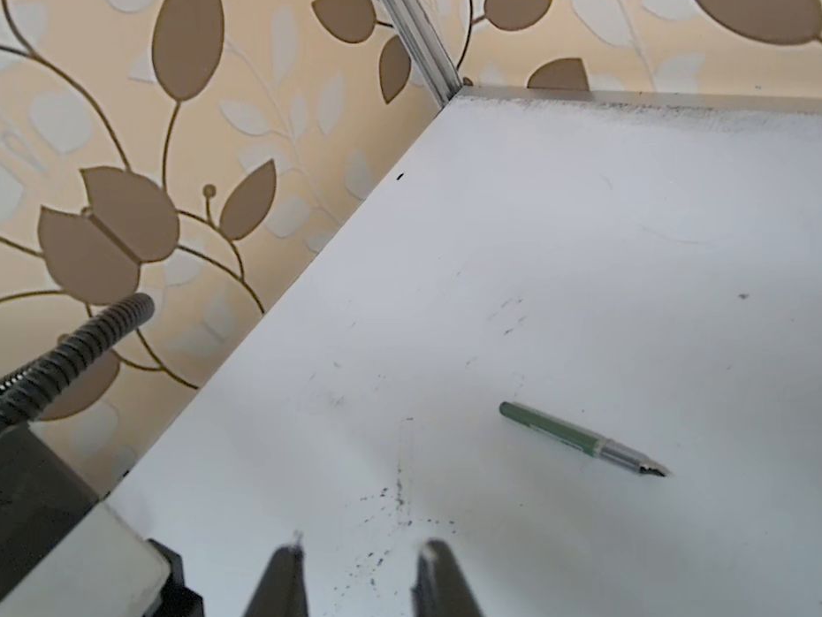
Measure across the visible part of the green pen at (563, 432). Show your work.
True size ~ 11.8 cm
Opposite edges: (499, 408), (667, 473)
Apparent size = sqrt((667 - 499)**2 + (473 - 408)**2) = 180 px
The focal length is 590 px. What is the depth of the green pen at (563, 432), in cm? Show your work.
Distance from the camera = focal length * true size / apparent size = 590 * 11.8 / 180 = 38.7 cm
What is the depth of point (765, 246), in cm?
43.2
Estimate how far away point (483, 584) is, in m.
0.39
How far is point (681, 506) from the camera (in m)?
0.35
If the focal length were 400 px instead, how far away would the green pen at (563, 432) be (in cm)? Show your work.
Distance from the camera = focal length * true size / apparent size = 400 * 11.8 / 180 = 26.2 cm
